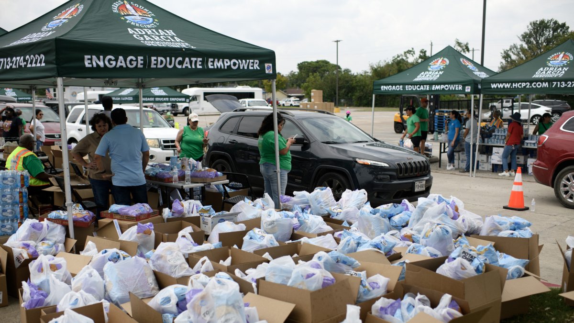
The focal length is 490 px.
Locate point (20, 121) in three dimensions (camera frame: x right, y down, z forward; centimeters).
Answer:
(-685, -103, 1257)

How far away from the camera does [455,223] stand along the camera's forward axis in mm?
5102

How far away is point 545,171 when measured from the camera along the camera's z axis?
9078 mm

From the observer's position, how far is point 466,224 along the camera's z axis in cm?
523

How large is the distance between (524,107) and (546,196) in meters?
24.6

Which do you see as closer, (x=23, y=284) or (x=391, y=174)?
(x=23, y=284)

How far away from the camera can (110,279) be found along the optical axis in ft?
12.1

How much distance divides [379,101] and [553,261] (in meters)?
65.8

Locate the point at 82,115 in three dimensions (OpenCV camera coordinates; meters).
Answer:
(-6.63, -1.51, 15.90)

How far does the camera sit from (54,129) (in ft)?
52.6

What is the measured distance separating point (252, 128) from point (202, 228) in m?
4.40

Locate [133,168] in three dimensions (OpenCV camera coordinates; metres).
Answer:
(-1.85, 0.09, 5.92)

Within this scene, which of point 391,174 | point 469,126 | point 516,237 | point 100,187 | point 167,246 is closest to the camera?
point 167,246

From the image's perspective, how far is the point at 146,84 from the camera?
866 centimetres

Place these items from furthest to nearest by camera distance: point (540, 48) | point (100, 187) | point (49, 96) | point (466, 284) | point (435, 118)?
point (540, 48) → point (49, 96) → point (435, 118) → point (100, 187) → point (466, 284)

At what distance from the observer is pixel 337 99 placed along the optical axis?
72.3m

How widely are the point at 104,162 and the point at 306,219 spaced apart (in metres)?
2.68

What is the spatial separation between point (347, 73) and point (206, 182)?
246 ft

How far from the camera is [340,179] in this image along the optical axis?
8.27 m

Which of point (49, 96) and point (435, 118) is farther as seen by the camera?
point (49, 96)

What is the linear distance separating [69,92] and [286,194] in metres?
40.6

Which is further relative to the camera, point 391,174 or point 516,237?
point 391,174

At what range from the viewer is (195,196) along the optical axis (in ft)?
23.4
